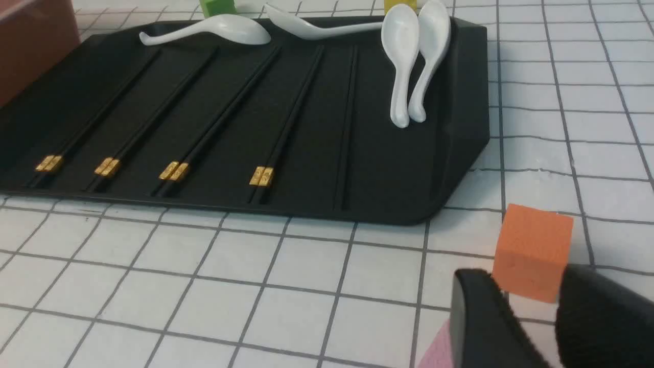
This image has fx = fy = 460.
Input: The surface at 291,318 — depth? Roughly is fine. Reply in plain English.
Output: Roughly 10 inches from the viewpoint.
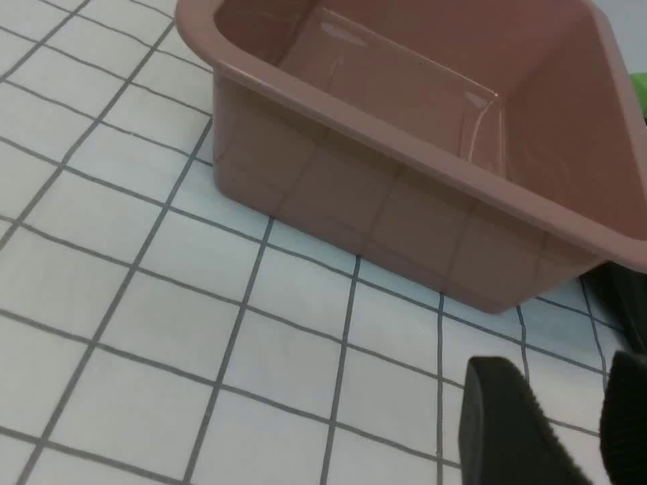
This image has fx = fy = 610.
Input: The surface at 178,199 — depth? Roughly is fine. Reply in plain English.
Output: Roughly 11 inches from the viewpoint.
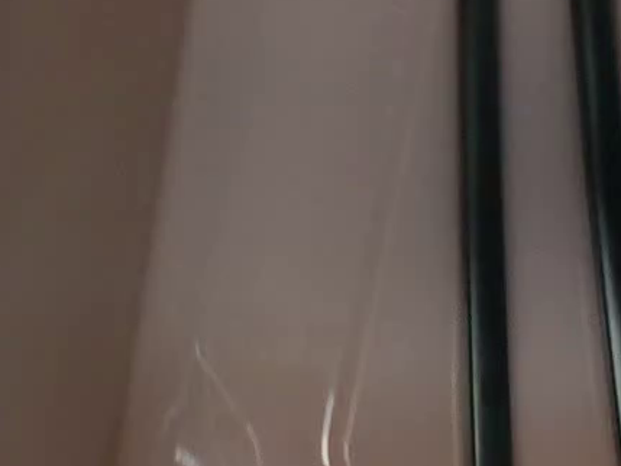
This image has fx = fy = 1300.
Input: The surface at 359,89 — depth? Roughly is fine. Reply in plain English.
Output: Roughly 8 inches from the viewpoint.
